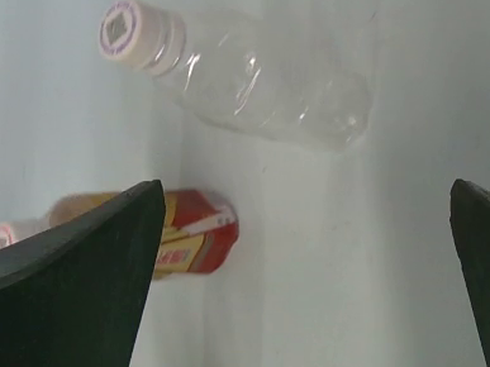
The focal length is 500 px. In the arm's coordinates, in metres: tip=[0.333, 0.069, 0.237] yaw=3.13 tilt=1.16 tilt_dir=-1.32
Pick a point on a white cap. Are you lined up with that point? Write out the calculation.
White cap: pixel (142, 36)
Going straight down, the gripper lands at: (481, 212)
Offset right in the picture ~ -0.085 m
Offset up in the picture ~ 0.070 m
Picture right, in the arm's axes = (cos(yaw), sin(yaw)) = (cos(3.13), sin(3.13)) = (-1.000, 0.012)
Picture up, in the arm's axes = (-sin(yaw), cos(yaw)) = (-0.012, -1.000)
Move = offset right * picture right + offset up * picture up = -0.085 * (-1.000, 0.012) + 0.070 * (-0.012, -1.000) = (0.084, -0.071) m
Target = tip + move = (0.333, 0.069) + (0.084, -0.071) = (0.417, -0.002) m
Length of the move = sqrt(0.084**2 + (-0.071)**2) = 0.110 m
Lined up (within 0.02 m)? 0.110 >= 0.02, so no
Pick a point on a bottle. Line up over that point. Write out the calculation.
Bottle: pixel (223, 74)
Going straight down, the gripper lands at: (481, 212)
Offset right in the picture ~ -0.104 m
Offset up in the picture ~ 0.076 m
Picture right, in the arm's axes = (cos(yaw), sin(yaw)) = (cos(3.13), sin(3.13)) = (-1.000, 0.012)
Picture up, in the arm's axes = (-sin(yaw), cos(yaw)) = (-0.012, -1.000)
Move = offset right * picture right + offset up * picture up = -0.104 * (-1.000, 0.012) + 0.076 * (-0.012, -1.000) = (0.103, -0.077) m
Target = tip + move = (0.333, 0.069) + (0.103, -0.077) = (0.436, -0.008) m
Length of the move = sqrt(0.103**2 + (-0.077)**2) = 0.129 m
Lined up before moving (within 0.02 m)? 0.129 >= 0.02, so no
